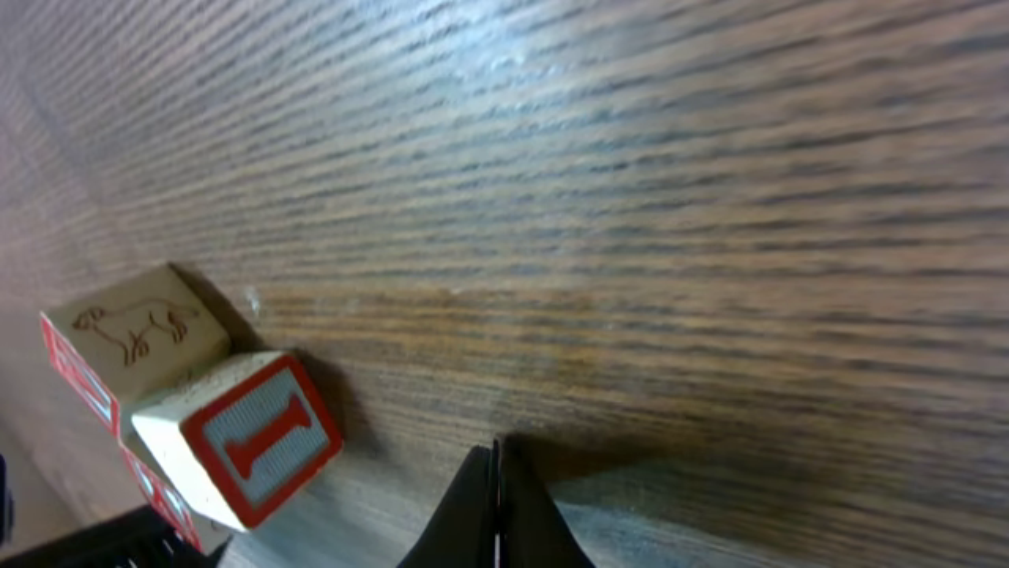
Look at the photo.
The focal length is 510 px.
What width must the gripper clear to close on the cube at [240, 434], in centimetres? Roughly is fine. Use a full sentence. To grasp the cube at [240, 434], the gripper must open about 4 cm.
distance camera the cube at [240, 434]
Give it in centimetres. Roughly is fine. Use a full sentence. The cube at [240, 434] sits 11 cm from the camera.
